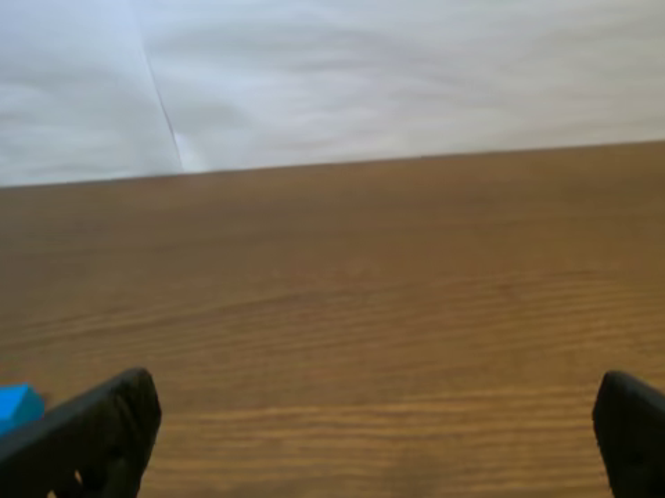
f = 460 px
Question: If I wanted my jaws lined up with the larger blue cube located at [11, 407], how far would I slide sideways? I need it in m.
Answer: Left by 0.257 m

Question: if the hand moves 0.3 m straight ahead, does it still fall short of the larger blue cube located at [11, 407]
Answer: Nope

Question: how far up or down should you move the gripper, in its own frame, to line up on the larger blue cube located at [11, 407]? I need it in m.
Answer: Down by 0.170 m

